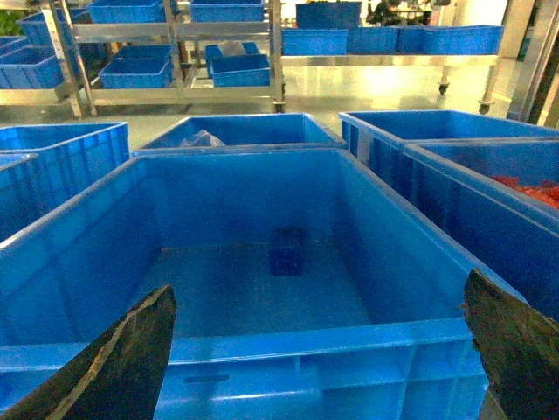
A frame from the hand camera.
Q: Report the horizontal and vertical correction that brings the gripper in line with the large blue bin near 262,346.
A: Lining the jaws up with the large blue bin near 262,346 requires a translation of 0.018 m to the left and 0.052 m down.
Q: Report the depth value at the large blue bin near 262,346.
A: The z-distance from the camera to the large blue bin near 262,346 is 0.149 m.
